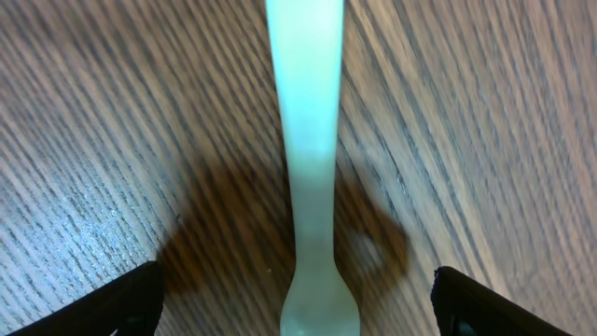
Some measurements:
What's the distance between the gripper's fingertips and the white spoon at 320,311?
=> 1.7 cm.
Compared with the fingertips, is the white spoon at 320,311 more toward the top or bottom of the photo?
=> Bottom.
